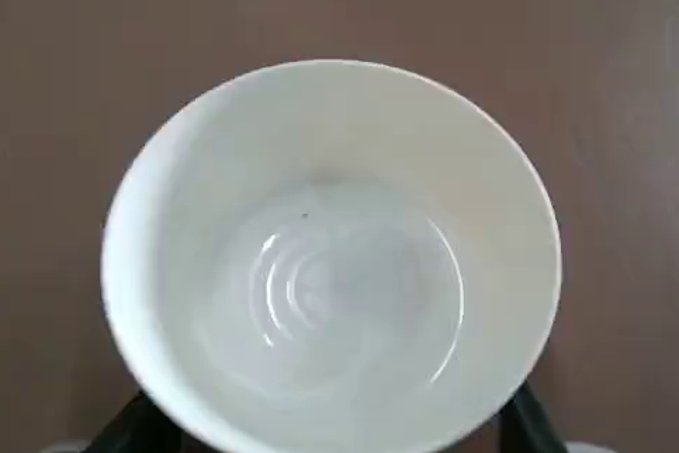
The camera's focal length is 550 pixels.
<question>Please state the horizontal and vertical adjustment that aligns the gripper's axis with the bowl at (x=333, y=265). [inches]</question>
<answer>It's 0.2 in left and 1.1 in up in the gripper's frame.</answer>
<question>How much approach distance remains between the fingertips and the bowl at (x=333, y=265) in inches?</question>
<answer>Roughly 1.4 in ahead of the tips.</answer>
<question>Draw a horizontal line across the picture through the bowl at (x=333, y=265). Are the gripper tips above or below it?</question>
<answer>The gripper tips appear below the bowl at (x=333, y=265) in the picture.</answer>
